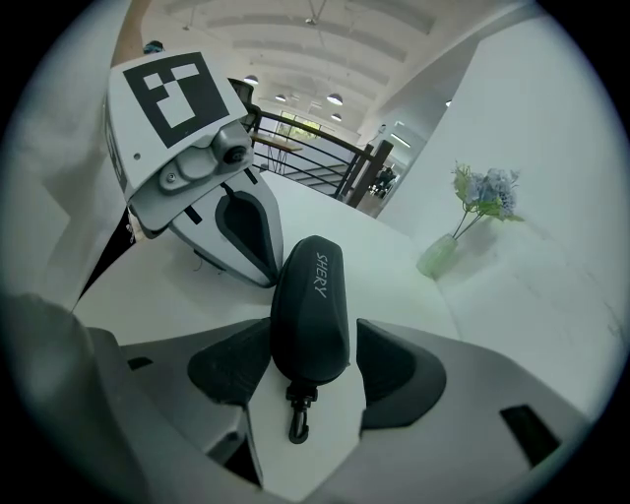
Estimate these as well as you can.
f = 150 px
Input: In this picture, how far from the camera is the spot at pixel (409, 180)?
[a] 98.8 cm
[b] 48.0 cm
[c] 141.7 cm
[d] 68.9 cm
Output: d
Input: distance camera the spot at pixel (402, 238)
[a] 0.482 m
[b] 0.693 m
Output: a
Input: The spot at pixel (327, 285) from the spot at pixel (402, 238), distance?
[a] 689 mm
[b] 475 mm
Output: b
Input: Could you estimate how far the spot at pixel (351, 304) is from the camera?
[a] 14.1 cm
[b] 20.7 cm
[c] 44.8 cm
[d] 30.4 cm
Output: b
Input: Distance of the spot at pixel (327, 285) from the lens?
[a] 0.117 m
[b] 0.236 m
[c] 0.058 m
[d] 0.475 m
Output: a
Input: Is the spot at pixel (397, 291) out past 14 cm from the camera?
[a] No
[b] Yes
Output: b
